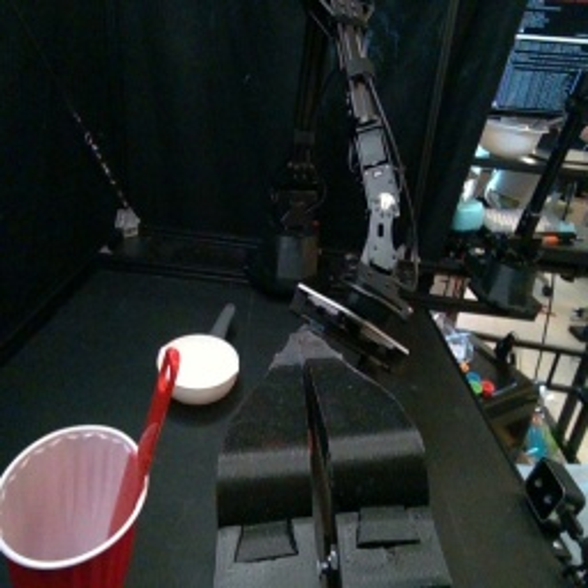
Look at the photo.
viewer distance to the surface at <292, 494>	7 cm
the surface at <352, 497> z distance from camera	7 cm
